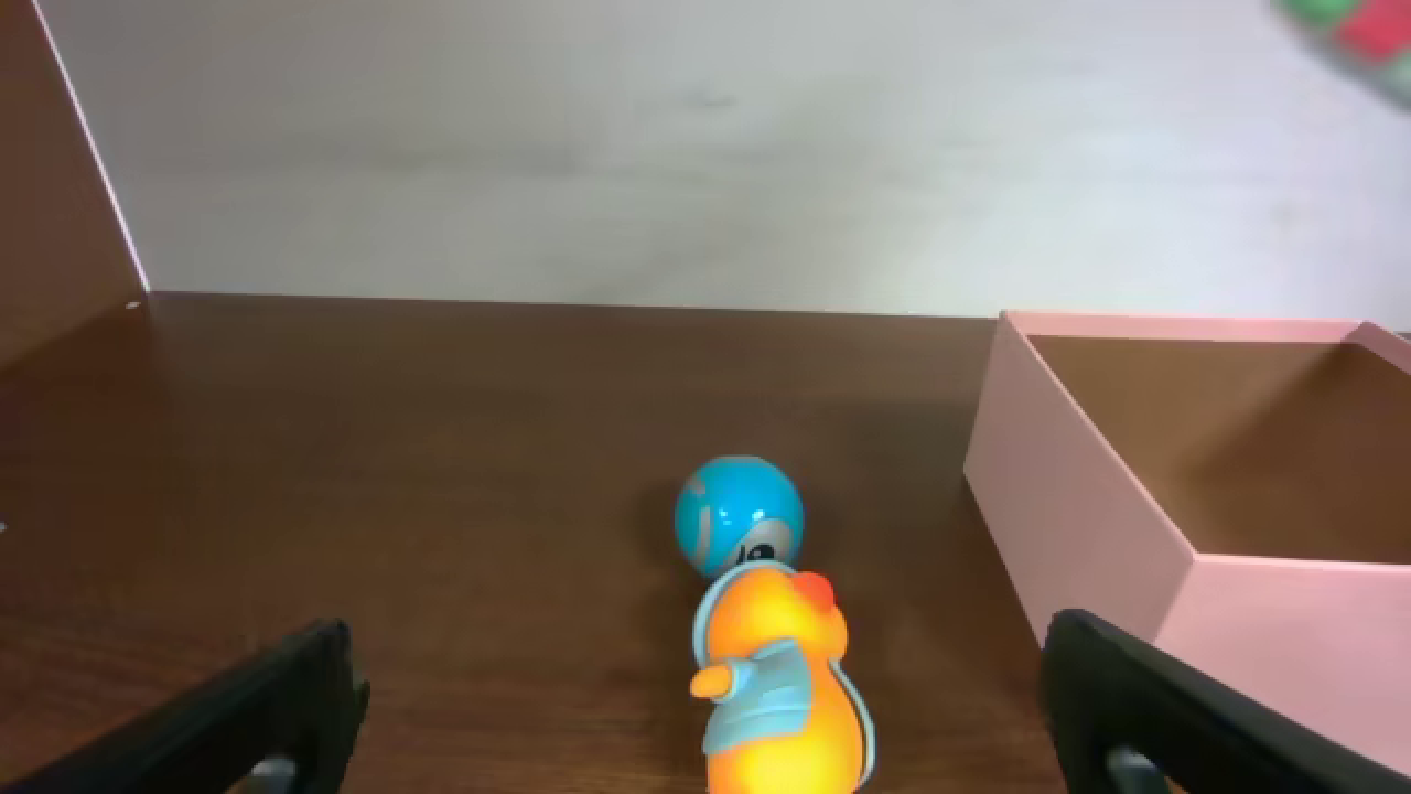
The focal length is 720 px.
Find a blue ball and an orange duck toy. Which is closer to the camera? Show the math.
Blue ball: pixel (737, 506), depth ≈ 31.4 cm
Orange duck toy: pixel (790, 737), depth ≈ 22.2 cm
Depths: 22.2 < 31.4
Answer: orange duck toy
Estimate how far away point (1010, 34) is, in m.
0.52
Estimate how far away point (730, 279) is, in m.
0.62
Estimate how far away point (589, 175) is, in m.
0.59
